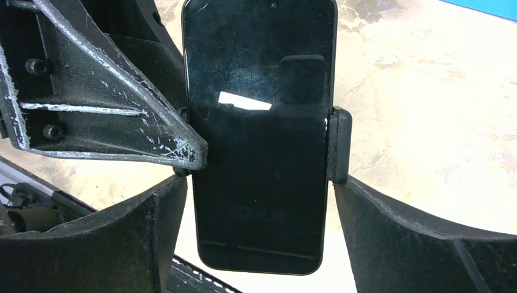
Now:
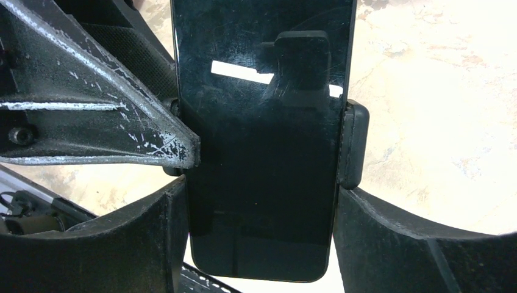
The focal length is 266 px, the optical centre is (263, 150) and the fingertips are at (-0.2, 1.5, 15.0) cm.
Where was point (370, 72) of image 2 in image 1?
[362, 82]
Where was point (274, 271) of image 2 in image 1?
[272, 264]
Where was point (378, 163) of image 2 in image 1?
[366, 169]
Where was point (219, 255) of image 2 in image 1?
[221, 248]
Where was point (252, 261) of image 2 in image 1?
[251, 254]
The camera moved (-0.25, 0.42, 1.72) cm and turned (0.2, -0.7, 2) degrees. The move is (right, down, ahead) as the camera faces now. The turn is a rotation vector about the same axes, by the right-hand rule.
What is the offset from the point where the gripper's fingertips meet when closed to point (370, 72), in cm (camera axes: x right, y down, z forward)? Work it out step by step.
Match in image 1: (362, 82)
Lens distortion: small
Without the rotation = (362, 82) rotated by (-0.2, 0.7, -2) degrees = (363, 79)
Disparity in x = 363 - 370 = -7 px, too small to triangulate
Depth by eye ≈ 32.9 cm
Right of the camera = (x - centre x) * depth / focal length = (370 - 263) * 32.9 / 266 = 13.2 cm
Down from the camera = (y - centre y) * depth / focal length = (72 - 150) * 32.9 / 266 = -9.6 cm
From the fingertips = (right, down, depth) - fingertips = (13.2, -9.6, 32.9) - (-0.2, 1.5, 15.0) = (13.4, -11.1, 17.9) cm
Would closing now pinch that exact spot? no
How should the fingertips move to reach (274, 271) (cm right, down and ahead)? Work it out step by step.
Match in image 1: (272, 264)
Lens distortion: small
Without the rotation = (272, 264) rotated by (-0.2, 0.7, -2) degrees = (279, 265)
Disparity in y = 265 - 271 = -6 px, too small to triangulate
Depth by eye ≈ 13.4 cm
Right of the camera = (x - centre x) * depth / focal length = (274 - 263) * 13.4 / 266 = 0.6 cm
Down from the camera = (y - centre y) * depth / focal length = (271 - 150) * 13.4 / 266 = 6.1 cm
From the fingertips = (right, down, depth) - fingertips = (0.6, 6.1, 13.4) - (-0.2, 1.5, 15.0) = (0.8, 4.6, -1.6) cm
Would closing now pinch that exact spot? maybe
